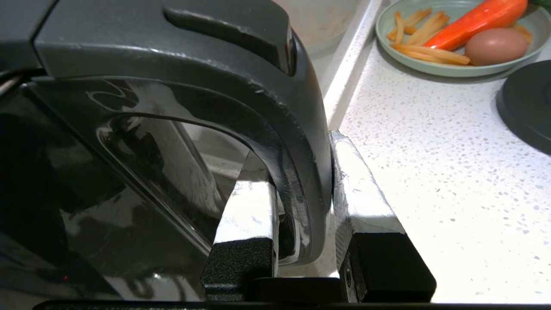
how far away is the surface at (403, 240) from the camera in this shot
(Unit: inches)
2.9 inches
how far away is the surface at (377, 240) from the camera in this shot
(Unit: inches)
2.9 inches
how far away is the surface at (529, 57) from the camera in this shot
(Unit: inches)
11.6 inches
